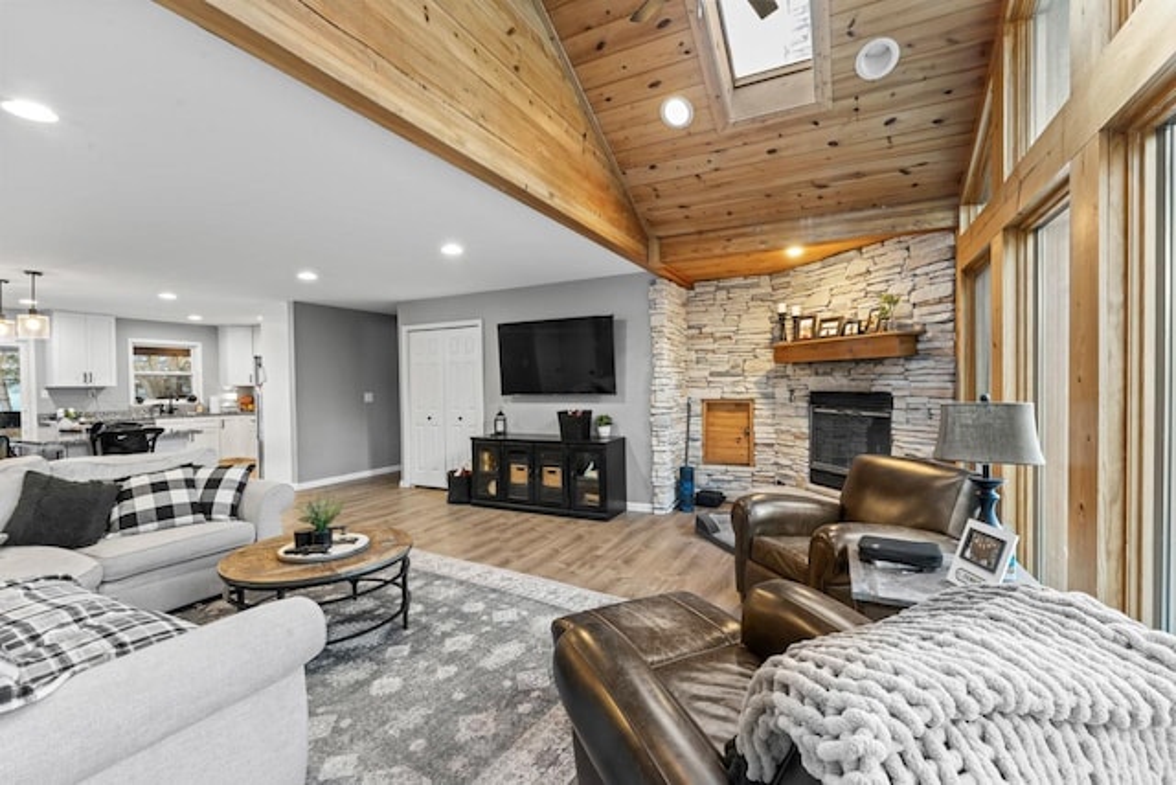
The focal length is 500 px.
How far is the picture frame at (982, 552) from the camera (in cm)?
158.0
